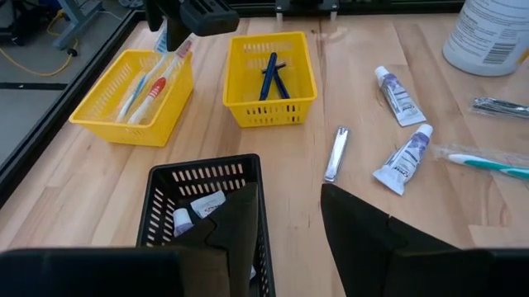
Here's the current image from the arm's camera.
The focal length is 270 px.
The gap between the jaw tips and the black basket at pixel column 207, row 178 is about 19.2 centimetres.
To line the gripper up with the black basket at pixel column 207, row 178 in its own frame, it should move 7.4 centimetres to the left and 7.0 centimetres down.
